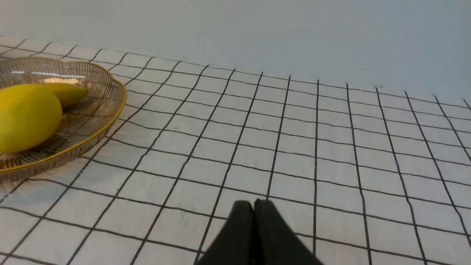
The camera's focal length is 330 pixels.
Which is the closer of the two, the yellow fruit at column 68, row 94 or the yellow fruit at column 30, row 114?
The yellow fruit at column 30, row 114
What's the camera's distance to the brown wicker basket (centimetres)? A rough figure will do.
Roughly 42 centimeters
